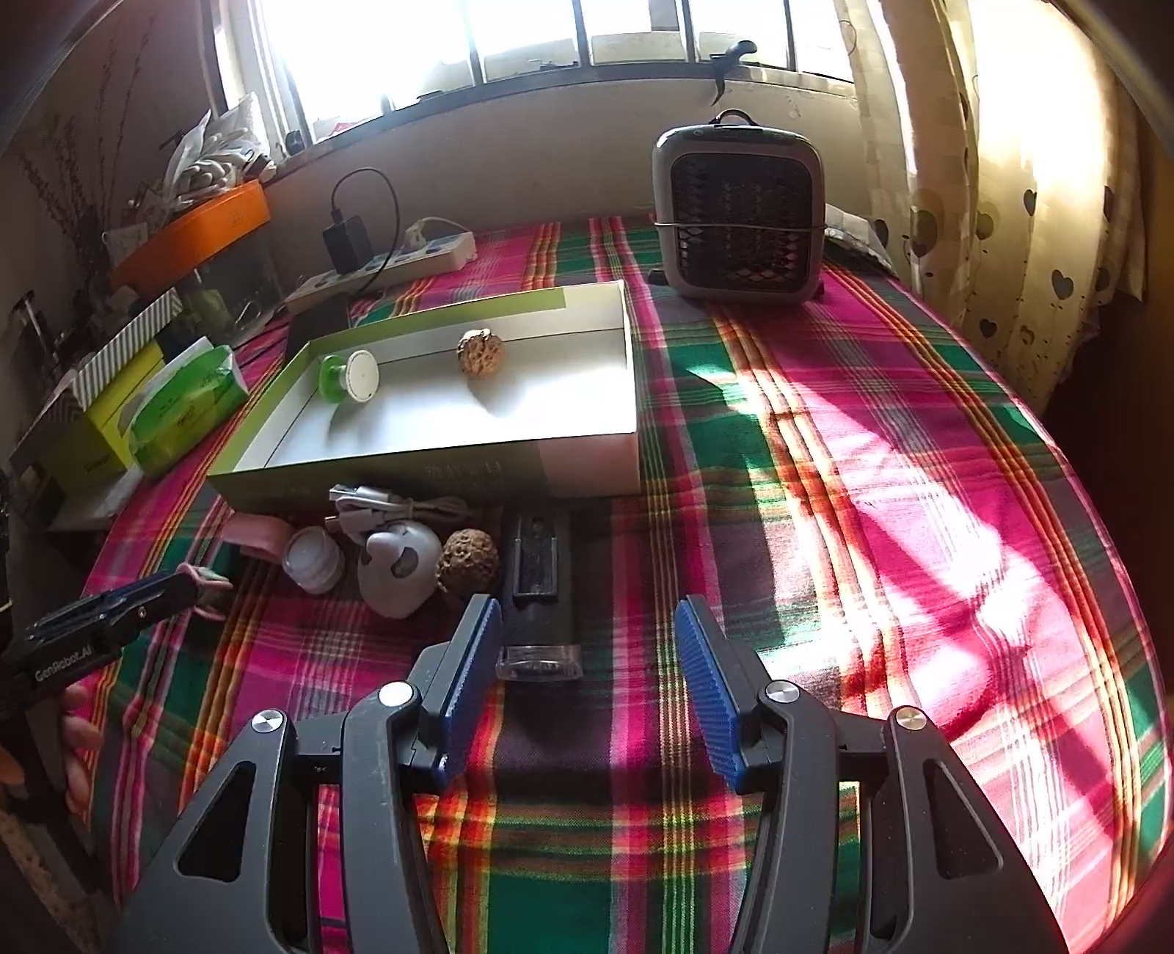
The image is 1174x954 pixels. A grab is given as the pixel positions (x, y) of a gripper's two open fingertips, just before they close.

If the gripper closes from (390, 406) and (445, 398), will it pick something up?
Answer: No

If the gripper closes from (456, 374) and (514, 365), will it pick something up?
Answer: Yes

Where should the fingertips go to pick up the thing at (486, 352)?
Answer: [[448, 381], [524, 356]]

